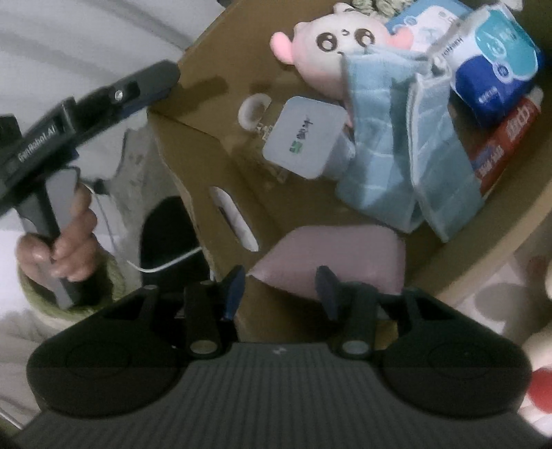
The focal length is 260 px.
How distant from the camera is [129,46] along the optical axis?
76.3 cm

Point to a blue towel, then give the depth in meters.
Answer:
(403,152), 0.195 meters

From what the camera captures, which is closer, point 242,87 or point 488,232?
point 488,232

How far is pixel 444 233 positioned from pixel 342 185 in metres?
0.105

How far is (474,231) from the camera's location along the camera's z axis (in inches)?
5.79

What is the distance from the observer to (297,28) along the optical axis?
0.219m

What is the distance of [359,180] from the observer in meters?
0.226

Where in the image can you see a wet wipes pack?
[500,66]

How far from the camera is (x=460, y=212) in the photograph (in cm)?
18.3

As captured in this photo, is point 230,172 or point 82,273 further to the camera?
point 230,172

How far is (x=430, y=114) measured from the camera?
160mm

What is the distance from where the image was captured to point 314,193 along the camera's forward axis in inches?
10.54

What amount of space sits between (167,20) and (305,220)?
1002mm

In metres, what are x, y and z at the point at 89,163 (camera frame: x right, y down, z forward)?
(-1.113, -0.285, 1.197)

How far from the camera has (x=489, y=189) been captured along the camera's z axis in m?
0.174

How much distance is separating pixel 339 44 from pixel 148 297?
228 mm

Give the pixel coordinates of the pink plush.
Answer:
(331,45)

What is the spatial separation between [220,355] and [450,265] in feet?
0.484

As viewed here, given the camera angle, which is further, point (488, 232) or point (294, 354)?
point (488, 232)

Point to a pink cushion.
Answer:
[331, 256]

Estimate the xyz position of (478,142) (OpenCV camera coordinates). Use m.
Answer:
(0.184, -0.065, 0.181)

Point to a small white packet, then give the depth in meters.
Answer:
(305, 136), 0.209 meters
